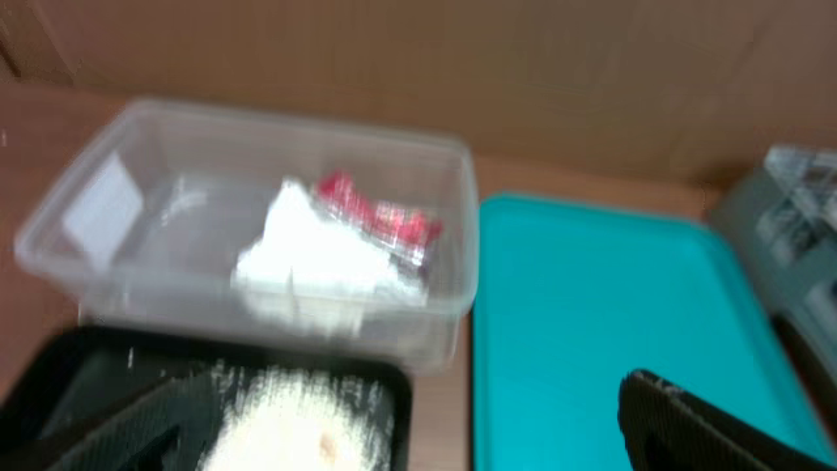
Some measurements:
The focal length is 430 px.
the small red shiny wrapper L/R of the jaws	Left.
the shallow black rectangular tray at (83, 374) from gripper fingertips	361 millimetres.
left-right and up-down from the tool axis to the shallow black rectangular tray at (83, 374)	Left: 265 millimetres, down: 170 millimetres.
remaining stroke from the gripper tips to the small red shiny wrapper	322 millimetres.
